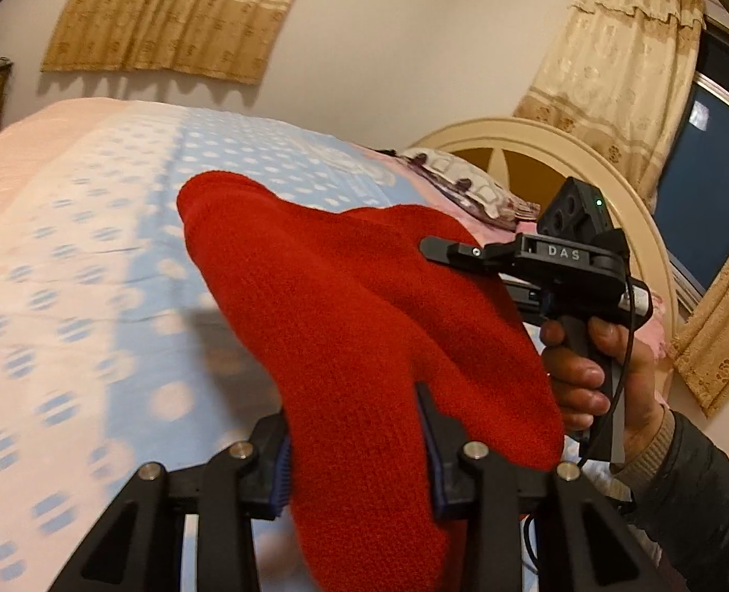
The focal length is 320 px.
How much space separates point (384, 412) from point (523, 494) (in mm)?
45

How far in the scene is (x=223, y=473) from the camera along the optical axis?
0.203 ft

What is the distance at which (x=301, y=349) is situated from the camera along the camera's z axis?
9.3cm

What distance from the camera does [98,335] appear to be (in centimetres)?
17.5

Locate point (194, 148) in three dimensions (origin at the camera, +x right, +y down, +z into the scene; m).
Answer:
(-0.347, -0.309, 0.531)

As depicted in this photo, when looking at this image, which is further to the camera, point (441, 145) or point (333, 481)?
point (441, 145)

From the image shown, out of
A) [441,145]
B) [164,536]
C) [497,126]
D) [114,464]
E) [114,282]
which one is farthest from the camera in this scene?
[441,145]

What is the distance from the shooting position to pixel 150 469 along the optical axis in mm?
59

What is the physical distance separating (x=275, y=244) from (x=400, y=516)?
0.103 meters

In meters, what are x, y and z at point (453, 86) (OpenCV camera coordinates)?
(0.547, -1.290, 1.576)

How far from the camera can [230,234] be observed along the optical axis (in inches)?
4.94

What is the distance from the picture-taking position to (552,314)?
0.629 feet

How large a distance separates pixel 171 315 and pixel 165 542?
21.9 cm

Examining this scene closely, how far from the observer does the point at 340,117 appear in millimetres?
2019

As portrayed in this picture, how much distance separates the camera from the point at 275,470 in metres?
0.069

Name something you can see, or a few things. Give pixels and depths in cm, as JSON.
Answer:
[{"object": "cream headboard", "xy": [549, 150], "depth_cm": 112.3}, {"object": "red knitted garment", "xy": [347, 320], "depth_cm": 10.1}]

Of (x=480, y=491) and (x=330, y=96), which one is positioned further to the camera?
(x=330, y=96)

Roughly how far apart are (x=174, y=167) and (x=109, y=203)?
0.174 m
